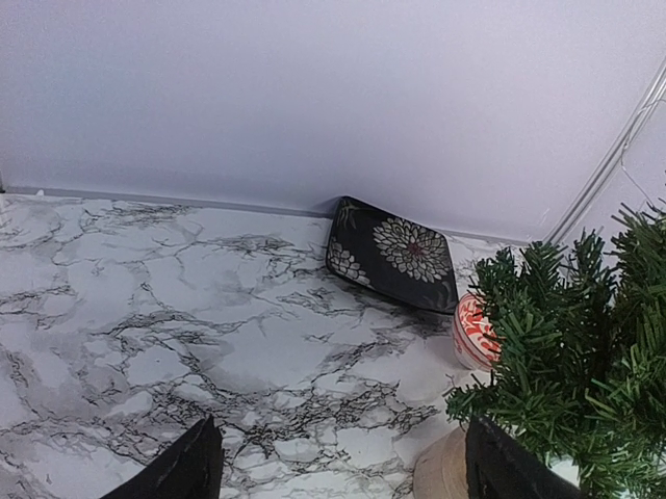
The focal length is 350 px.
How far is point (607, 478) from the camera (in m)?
0.146
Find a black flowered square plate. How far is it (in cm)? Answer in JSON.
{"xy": [382, 252], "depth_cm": 51.1}
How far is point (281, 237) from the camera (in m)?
0.469
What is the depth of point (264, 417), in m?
0.282
